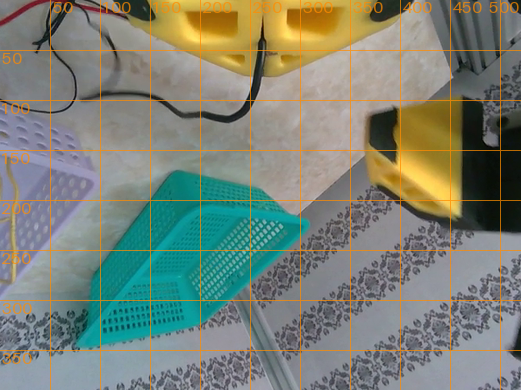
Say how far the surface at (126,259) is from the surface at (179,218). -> about 14.8 cm
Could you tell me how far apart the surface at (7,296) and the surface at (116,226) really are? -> about 20.1 cm
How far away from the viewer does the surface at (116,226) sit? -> about 51.3 cm
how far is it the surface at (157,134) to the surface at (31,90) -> about 13.8 cm
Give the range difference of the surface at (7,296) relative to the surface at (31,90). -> about 21.1 cm
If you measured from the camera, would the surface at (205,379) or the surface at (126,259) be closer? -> the surface at (126,259)
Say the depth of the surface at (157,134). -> about 41.7 cm
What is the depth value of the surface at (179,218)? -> about 39.7 cm
